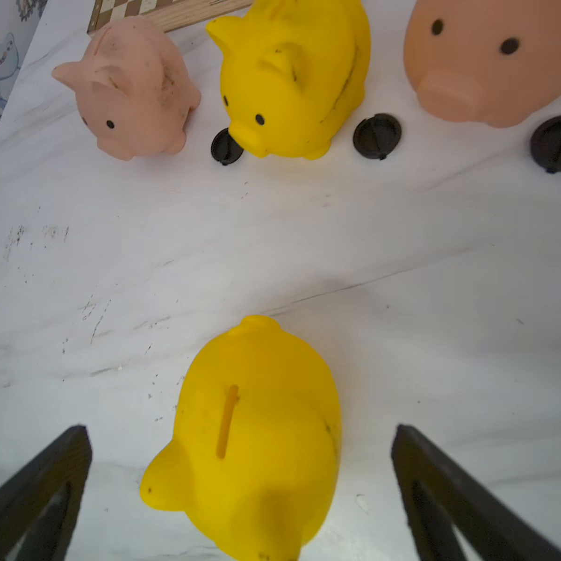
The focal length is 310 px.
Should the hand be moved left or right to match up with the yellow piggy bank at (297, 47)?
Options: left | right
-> right
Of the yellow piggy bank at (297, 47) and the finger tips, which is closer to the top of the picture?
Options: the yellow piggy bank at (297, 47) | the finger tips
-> the yellow piggy bank at (297, 47)
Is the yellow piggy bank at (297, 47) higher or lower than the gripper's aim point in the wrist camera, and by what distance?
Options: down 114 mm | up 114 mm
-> up 114 mm
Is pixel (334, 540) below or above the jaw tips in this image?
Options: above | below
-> below
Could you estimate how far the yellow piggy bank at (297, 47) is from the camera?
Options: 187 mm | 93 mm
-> 187 mm
